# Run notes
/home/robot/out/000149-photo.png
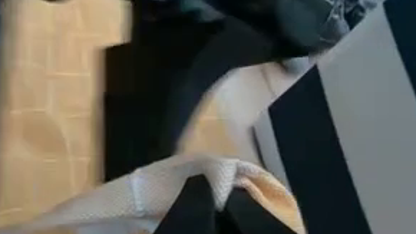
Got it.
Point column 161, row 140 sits 13.4 centimeters from the camera.
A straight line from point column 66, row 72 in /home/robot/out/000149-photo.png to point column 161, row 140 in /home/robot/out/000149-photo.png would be 21.6 centimeters long.
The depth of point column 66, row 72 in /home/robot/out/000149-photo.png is 32.7 centimeters.
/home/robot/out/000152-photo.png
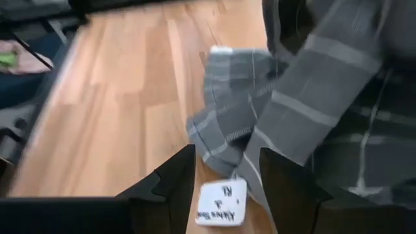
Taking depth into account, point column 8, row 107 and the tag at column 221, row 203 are 119.4 centimeters apart.
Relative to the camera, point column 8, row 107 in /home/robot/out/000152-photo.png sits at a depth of 93.3 centimeters.
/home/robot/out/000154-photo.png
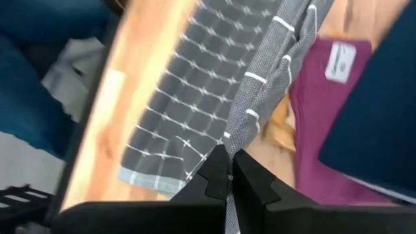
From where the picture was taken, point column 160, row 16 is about 37.4 centimeters away.
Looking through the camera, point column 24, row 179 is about 118.0 centimeters away.
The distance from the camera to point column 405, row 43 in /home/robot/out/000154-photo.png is 31.0 centimeters.
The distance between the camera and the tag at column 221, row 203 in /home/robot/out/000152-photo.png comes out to 16.6 centimeters.
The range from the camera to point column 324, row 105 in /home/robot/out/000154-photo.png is 29.7 centimeters.
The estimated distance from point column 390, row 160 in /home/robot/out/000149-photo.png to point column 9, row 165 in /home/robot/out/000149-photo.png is 23.4 centimeters.
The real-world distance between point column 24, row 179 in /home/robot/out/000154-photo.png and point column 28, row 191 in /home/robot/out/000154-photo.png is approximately 93.8 centimeters.
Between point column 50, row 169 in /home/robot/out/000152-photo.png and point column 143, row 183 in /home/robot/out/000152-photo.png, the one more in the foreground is point column 143, row 183 in /home/robot/out/000152-photo.png.
